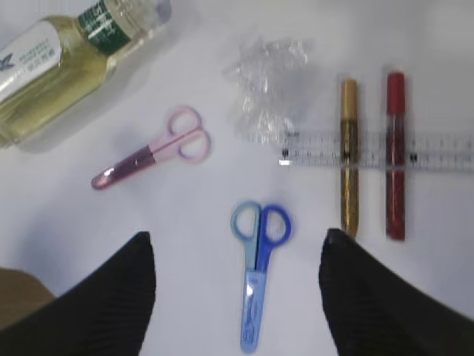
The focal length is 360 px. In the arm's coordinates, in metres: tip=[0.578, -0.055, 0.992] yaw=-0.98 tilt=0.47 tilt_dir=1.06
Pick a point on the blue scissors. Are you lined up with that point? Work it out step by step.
Blue scissors: pixel (257, 276)
Going straight down, the gripper lands at: (281, 190)
Gap right in the image ~ -0.020 m
Gap up in the image ~ -0.073 m
Image right, in the arm's axes = (cos(yaw), sin(yaw)) = (cos(-0.98), sin(-0.98)) = (0.557, -0.830)
Image up, in the arm's axes = (-sin(yaw), cos(yaw)) = (0.830, 0.557)
Move = gap right * image right + gap up * image up = -0.020 * (0.557, -0.830) + (-0.073) * (0.830, 0.557) = (-0.072, -0.024) m
Target = tip + move = (0.578, -0.055) + (-0.072, -0.024) = (0.506, -0.079) m
Distance to move = sqrt((-0.072)**2 + (-0.024)**2) = 0.076 m
Lined up (within 0.02 m)? 0.076 >= 0.02, so no
